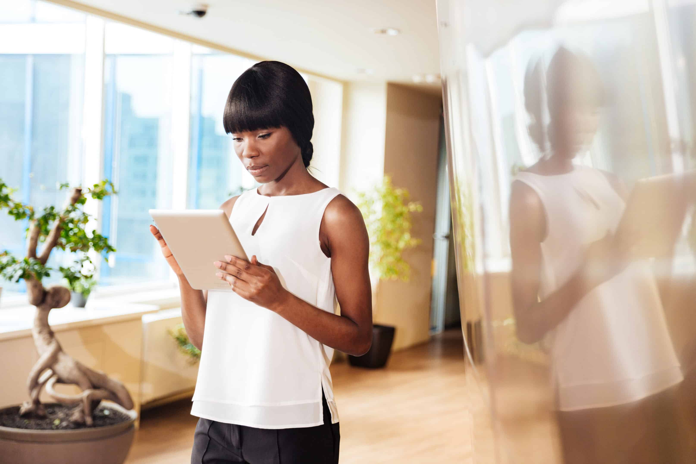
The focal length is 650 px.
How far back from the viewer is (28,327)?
293 centimetres

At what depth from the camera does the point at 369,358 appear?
5.24m

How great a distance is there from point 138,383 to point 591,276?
3.33 metres

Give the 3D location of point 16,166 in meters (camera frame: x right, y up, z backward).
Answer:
(-1.83, 0.36, -3.58)

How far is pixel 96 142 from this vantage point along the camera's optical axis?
3.79m

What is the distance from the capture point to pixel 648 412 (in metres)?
0.46

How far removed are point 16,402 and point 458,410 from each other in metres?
2.58

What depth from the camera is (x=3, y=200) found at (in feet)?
7.84

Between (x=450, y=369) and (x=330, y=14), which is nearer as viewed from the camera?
(x=330, y=14)

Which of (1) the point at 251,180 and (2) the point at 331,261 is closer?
(2) the point at 331,261

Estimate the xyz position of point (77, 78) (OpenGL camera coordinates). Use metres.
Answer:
(-1.59, 0.90, -3.81)

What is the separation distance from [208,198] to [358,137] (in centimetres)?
151

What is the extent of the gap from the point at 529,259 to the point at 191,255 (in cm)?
61

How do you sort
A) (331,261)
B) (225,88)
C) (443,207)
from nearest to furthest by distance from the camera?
(331,261) → (225,88) → (443,207)

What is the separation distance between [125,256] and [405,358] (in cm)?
261

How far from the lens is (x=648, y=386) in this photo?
0.46m

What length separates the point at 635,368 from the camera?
0.46 meters

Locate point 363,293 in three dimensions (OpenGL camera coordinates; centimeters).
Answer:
(2, -10, -101)

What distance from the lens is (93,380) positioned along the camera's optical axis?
2.60 m

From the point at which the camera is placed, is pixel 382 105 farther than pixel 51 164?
Yes

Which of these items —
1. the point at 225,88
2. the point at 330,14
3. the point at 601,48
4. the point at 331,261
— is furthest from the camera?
the point at 225,88

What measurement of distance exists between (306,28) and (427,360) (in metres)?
3.09

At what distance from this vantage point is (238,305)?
1.00m
